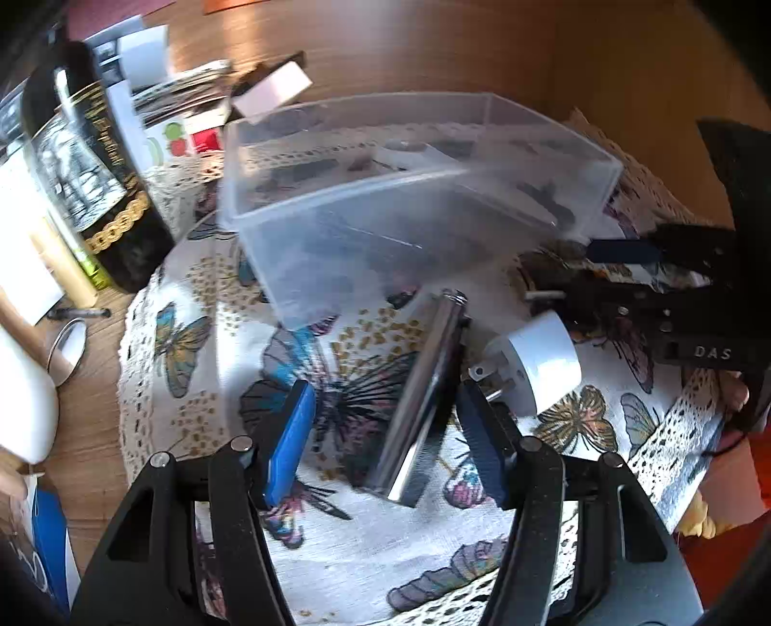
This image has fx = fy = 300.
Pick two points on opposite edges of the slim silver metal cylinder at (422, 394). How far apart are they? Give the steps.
Real size ≈ 1.5 cm
Endpoints: (404, 387), (437, 401)
Size in pixels = sqrt((437 - 404)^2 + (401 - 387)^2) = 36 px
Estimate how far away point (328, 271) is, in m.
0.125
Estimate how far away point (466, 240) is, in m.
0.150
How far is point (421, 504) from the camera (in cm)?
9.8
